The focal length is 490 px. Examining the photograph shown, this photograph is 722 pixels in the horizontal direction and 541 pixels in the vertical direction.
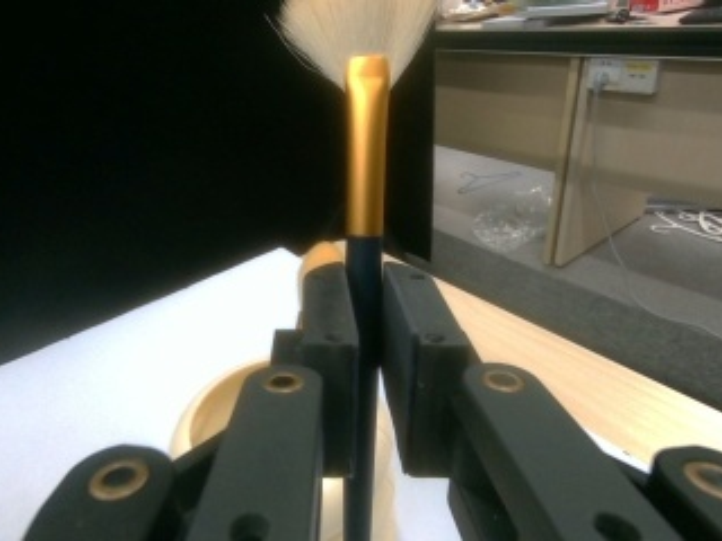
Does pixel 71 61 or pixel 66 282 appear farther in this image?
pixel 66 282

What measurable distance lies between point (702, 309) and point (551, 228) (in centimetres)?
46.3

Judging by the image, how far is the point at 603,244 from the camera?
1803 mm

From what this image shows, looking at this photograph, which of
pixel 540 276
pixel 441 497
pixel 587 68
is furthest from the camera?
pixel 540 276

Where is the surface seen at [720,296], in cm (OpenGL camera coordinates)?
(104.7, -7.6, -152.5)

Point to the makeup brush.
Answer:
(364, 136)

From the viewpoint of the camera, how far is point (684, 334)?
139.7cm

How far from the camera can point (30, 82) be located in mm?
566

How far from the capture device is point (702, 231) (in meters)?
1.856

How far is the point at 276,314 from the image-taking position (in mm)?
454

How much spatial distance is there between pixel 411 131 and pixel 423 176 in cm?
14.8

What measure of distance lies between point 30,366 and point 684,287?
1.728m

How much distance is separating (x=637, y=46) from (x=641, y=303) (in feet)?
2.968

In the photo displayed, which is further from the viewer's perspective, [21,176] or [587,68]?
[587,68]

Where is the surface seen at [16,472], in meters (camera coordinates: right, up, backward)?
(-0.233, -0.137, -0.311)

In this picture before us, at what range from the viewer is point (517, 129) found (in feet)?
5.215

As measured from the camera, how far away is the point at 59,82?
590mm

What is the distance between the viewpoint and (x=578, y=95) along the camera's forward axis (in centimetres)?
138.6
